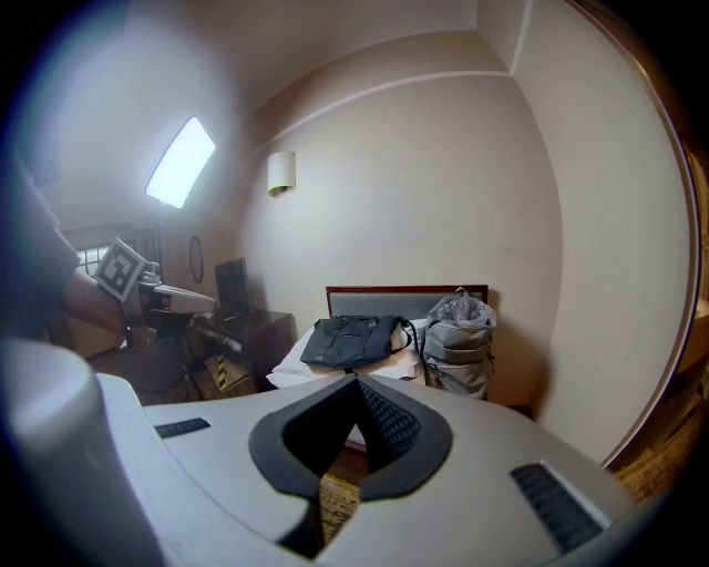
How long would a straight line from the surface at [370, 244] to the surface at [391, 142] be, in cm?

around 60.7 cm

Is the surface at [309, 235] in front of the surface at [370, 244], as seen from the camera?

no

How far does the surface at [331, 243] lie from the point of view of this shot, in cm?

around 102.6 cm

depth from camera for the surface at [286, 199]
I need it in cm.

around 114.1 cm

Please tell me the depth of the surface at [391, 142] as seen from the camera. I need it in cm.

around 75.8 cm

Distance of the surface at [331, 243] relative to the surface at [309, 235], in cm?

around 19.3 cm

